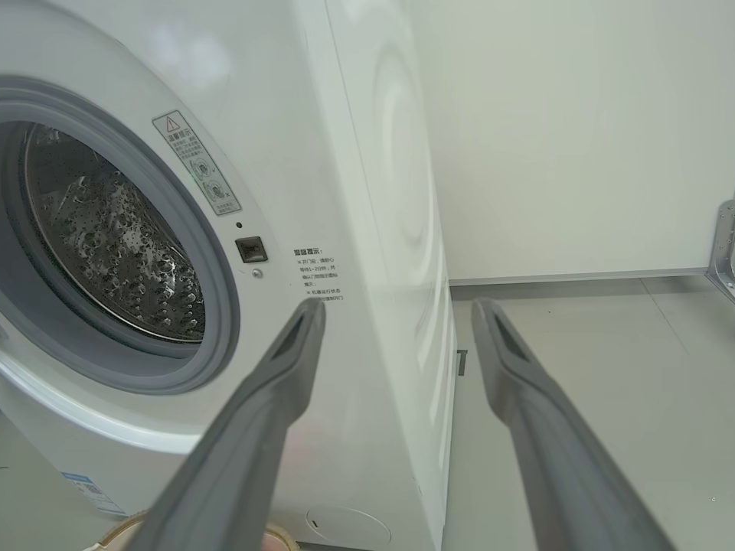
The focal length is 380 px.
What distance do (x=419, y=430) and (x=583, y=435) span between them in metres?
0.362

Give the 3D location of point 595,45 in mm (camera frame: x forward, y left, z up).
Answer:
(674, -407, 414)

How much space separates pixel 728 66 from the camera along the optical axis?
0.636 meters

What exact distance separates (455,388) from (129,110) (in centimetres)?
69.3

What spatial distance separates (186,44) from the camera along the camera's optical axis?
23.9 centimetres

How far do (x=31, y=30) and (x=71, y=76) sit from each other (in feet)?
0.120

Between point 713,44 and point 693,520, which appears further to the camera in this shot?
point 713,44

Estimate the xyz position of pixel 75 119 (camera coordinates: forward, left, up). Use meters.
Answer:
(0.294, 0.223, 0.119)

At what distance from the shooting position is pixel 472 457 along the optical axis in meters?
0.613

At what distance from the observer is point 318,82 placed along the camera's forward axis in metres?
0.234

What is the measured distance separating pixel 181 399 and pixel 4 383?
0.860 feet

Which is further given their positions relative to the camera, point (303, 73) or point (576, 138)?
point (576, 138)

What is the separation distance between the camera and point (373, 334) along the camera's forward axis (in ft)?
0.988

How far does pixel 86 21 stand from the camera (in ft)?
0.812

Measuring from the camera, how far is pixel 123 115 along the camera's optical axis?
285 mm

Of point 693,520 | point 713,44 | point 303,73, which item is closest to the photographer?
point 303,73

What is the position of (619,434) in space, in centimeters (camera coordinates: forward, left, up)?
(58.6, -41.7, -26.3)

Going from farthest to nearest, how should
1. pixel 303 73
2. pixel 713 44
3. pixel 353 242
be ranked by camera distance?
pixel 713 44 → pixel 353 242 → pixel 303 73

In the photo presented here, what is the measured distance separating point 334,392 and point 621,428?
1.782 feet

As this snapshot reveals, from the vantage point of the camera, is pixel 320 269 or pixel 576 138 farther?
pixel 576 138

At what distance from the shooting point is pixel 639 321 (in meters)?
0.815

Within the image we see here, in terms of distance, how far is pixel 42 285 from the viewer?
0.463m

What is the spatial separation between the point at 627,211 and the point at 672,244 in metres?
0.135
